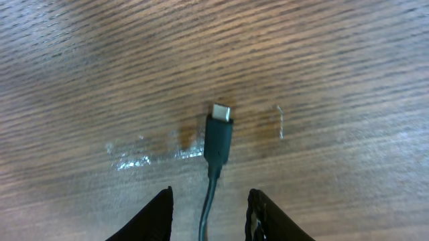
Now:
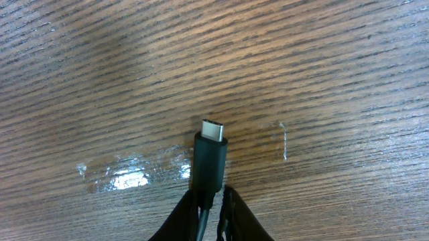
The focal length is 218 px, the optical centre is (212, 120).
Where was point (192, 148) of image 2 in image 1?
[204, 128]
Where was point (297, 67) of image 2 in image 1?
[291, 61]
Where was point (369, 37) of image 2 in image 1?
[347, 37]
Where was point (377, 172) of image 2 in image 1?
[356, 147]
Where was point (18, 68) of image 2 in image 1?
[61, 61]
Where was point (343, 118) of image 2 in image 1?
[328, 102]
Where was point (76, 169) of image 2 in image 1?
[104, 147]
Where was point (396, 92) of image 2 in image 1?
[369, 81]
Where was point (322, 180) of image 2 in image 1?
[311, 155]
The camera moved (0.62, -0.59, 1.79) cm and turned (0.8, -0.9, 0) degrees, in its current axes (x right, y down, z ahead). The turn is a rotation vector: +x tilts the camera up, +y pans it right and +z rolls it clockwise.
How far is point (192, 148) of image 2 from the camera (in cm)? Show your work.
Match in image 1: (204, 128)
Lens distortion: small
Corrected for the turn = (204, 128) rotated by (-0.8, 0.9, 0) degrees = (207, 131)
Shift in y = 131 - 148 = -17 px
Pixels from centre = 131 - 120 = 11 px
Depth = (focal length × move down - pixels from centre × move ahead) / shift = (218 × (-0.59) - 11 × 1.79) / (-17) = (-128.62 - 19.69) / (-17) = -148.31 / (-17) = 8.7 cm
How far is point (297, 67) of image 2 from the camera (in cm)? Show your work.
Match in image 1: (291, 61)
Lens distortion: small
Corrected for the turn = (291, 61) rotated by (-0.8, 0.9, 0) degrees = (295, 64)
Shift in y = 64 - 67 = -3 px, too small to triangulate
Estimated depth ≈ 7.3 cm
